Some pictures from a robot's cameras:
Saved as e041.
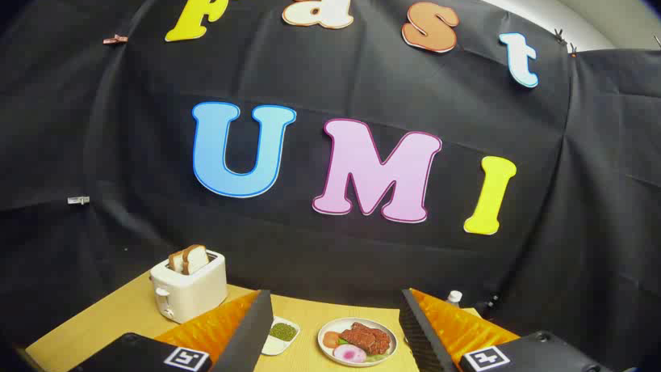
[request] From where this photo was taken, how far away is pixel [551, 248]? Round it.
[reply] around 0.75 m
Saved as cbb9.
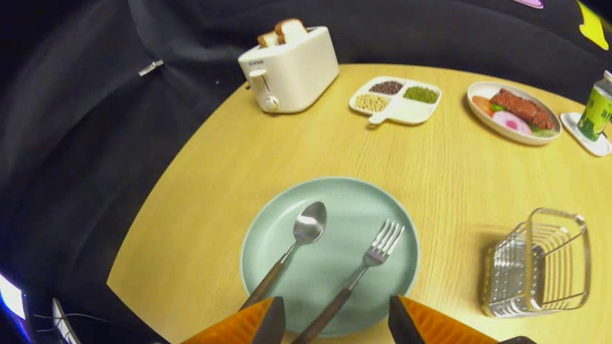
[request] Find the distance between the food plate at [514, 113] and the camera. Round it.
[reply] around 0.34 m
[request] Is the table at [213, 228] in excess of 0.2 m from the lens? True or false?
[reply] true
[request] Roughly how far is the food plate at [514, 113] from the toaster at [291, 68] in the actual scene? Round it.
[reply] around 0.45 m
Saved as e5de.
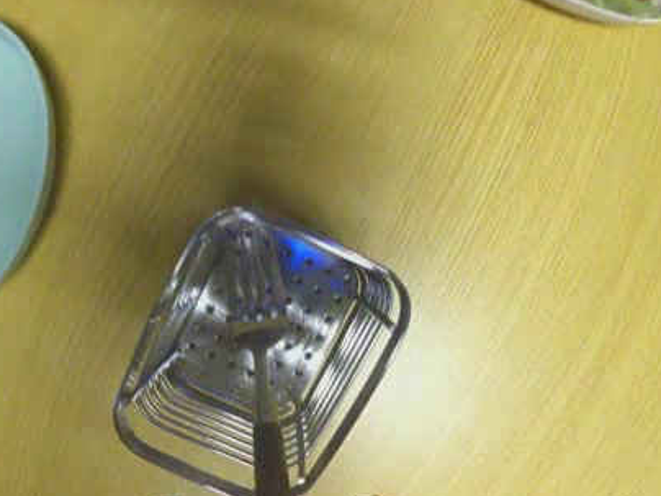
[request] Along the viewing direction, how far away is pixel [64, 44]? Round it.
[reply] around 0.26 m
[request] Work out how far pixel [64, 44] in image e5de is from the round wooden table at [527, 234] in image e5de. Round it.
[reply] around 0.28 m
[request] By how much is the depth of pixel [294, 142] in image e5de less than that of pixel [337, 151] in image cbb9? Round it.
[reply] 0.13 m
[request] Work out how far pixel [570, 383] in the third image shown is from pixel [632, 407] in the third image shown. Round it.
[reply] around 0.05 m
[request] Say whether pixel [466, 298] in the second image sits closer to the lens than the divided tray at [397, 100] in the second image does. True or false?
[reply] true
